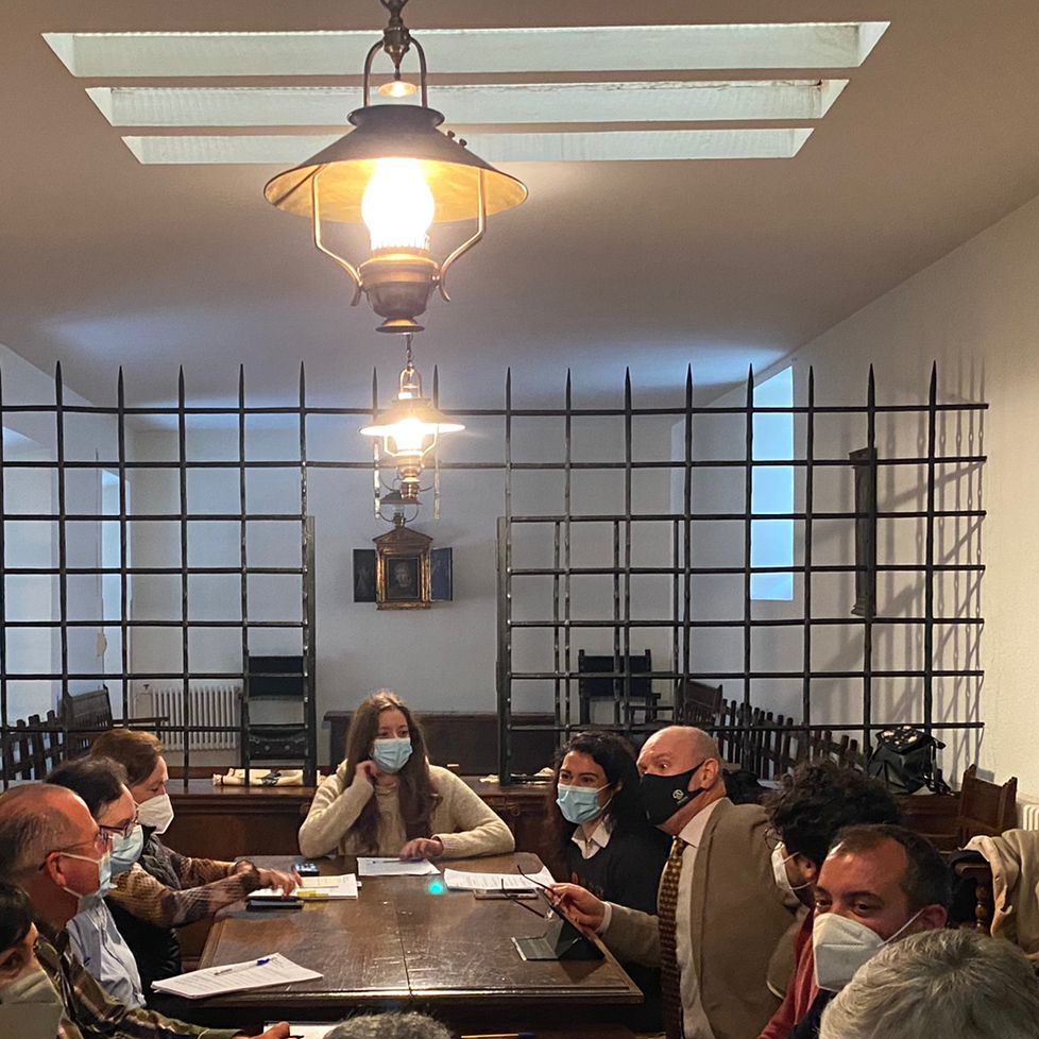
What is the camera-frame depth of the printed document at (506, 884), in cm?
452.3
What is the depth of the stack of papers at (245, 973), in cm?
338.1
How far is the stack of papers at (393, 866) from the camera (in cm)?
485.2
